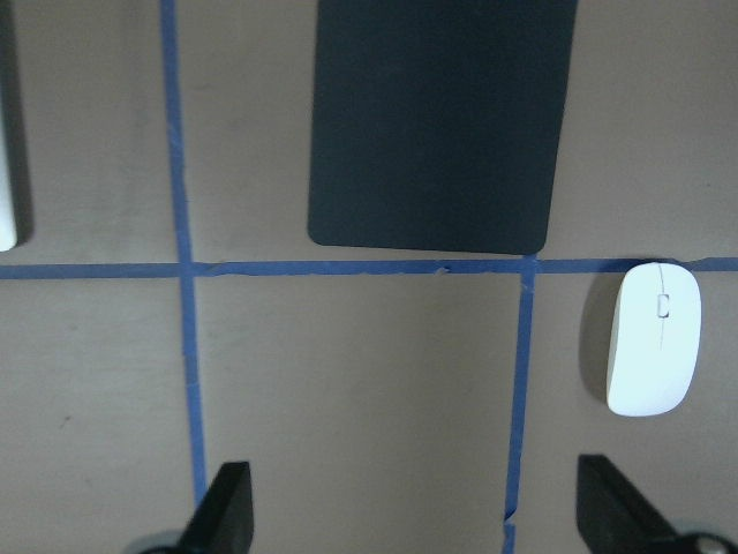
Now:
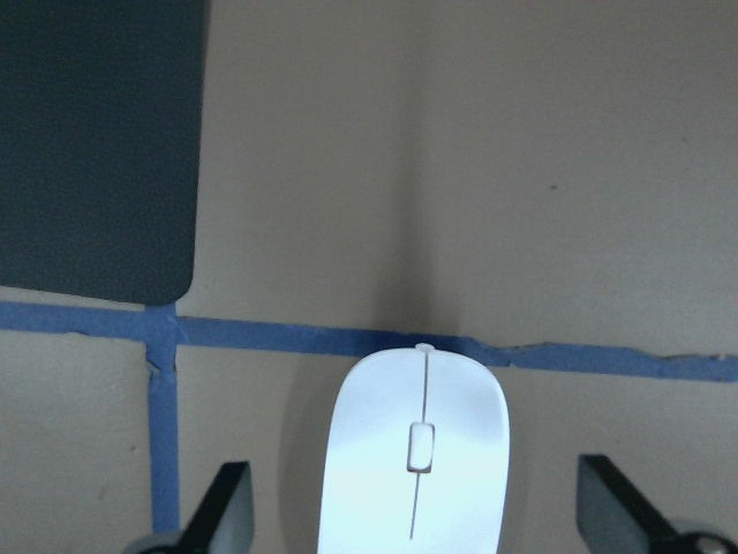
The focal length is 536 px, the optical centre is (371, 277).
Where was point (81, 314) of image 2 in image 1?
[492, 262]
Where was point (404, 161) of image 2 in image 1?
[642, 180]
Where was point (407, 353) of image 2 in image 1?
[651, 265]
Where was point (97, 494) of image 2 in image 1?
[489, 354]
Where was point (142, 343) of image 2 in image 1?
[519, 274]
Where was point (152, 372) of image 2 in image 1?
[523, 288]
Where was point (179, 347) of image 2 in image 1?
[536, 275]
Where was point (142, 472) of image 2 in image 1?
[512, 340]
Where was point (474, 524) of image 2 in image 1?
[688, 339]
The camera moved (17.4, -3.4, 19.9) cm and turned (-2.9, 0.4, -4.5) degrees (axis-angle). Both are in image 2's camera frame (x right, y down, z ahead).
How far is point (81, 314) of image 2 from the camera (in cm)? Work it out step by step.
In image 1: (492, 262)
Lens distortion: small
With the camera's turn undone = (492, 262) rotated by (2.9, -0.4, 4.5) degrees = (490, 244)
Disparity in x = 490 - 81 = 409 px
Pixels from centre = 490 - 371 = 119 px
Depth = (focal length × move right - pixels from centre × move ahead) / disparity = (536 × 17.4 - 119 × 19.9) / 409 = (9326.4 - 2368.1) / 409 = 6958.3 / 409 = 17.0 cm
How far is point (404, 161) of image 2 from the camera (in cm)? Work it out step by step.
In image 1: (642, 180)
Lens distortion: small
With the camera's turn undone = (642, 180) rotated by (2.9, -0.4, 4.5) degrees = (648, 174)
Disparity in x = 648 - 404 = 244 px
Pixels from centre = 648 - 371 = 277 px
Depth = (focal length × move right - pixels from centre × move ahead) / disparity = (536 × 17.4 - 277 × 19.9) / 244 = (9326.4 - 5512.3) / 244 = 3814.1 / 244 = 15.6 cm
